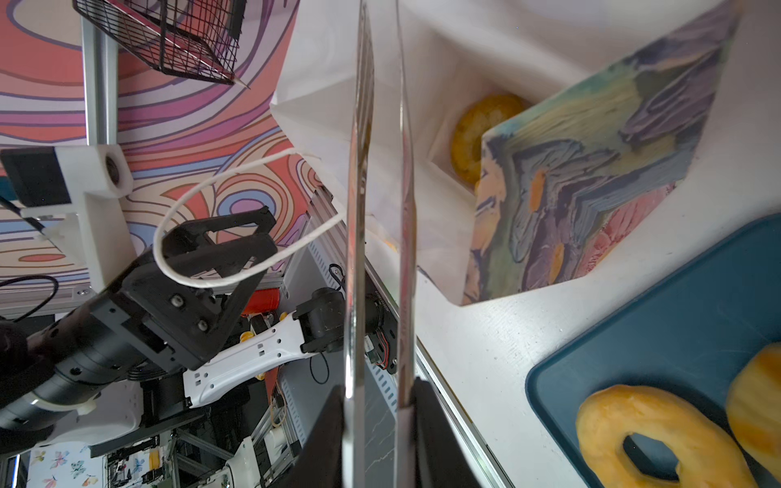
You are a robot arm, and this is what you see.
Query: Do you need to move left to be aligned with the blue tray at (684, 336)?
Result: No.
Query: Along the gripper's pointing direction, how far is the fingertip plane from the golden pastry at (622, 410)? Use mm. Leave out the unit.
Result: 93
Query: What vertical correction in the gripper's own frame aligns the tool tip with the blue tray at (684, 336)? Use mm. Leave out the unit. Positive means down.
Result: 81
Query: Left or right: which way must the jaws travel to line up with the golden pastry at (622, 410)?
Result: right
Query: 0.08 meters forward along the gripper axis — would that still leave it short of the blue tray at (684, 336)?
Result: Yes.
